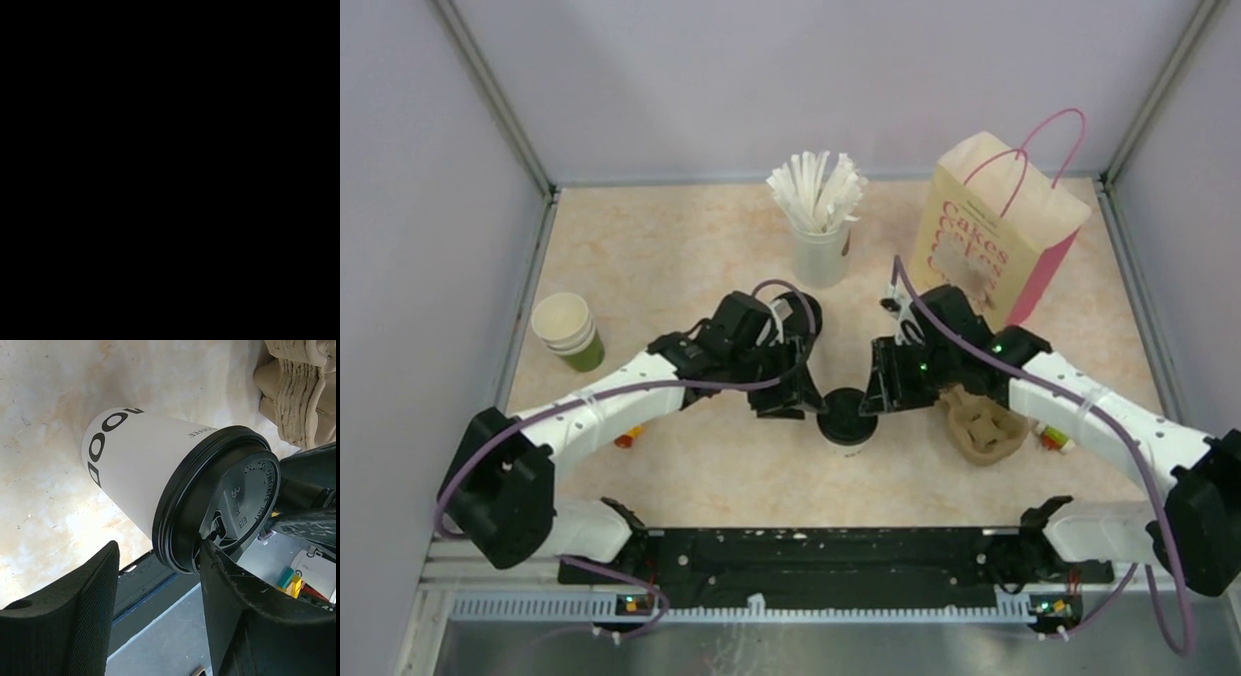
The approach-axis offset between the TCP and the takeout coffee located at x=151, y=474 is 0.03 metres.
